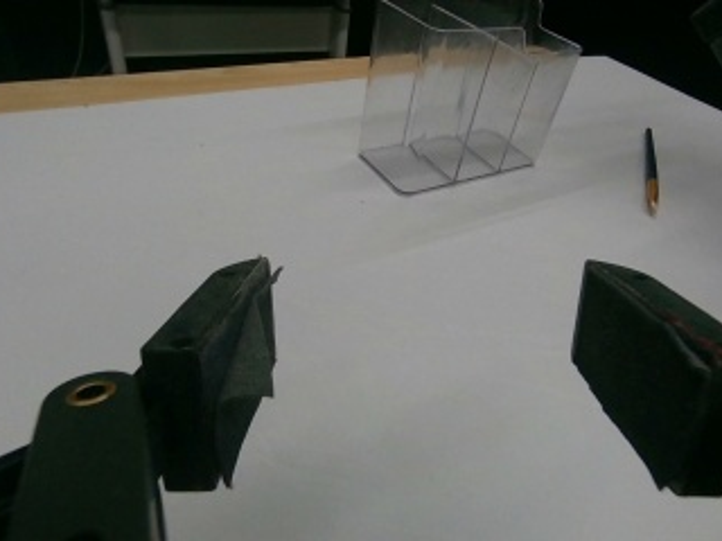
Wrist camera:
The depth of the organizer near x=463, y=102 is 28.5 centimeters.
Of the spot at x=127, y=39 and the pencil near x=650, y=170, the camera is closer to the pencil near x=650, y=170.
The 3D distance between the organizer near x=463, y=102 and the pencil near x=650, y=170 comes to 19.0 centimeters.
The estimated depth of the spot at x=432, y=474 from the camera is 17.9 centimeters.
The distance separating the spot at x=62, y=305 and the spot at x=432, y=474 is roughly 17.1 centimeters.
